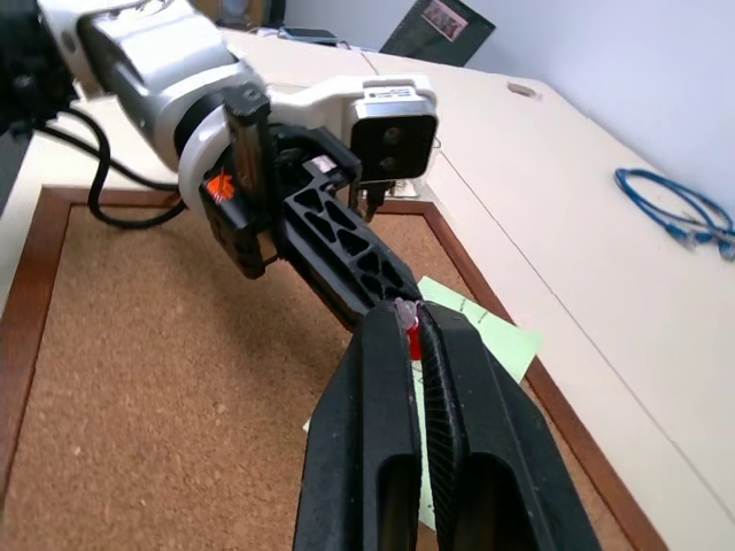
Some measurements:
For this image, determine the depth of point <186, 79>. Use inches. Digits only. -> 7.7
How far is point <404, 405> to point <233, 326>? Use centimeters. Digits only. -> 20.0
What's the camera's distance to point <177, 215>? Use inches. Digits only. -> 12.1
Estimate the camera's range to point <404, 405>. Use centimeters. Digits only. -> 6.4
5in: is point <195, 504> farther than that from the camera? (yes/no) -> yes
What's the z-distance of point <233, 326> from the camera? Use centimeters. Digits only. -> 24.9
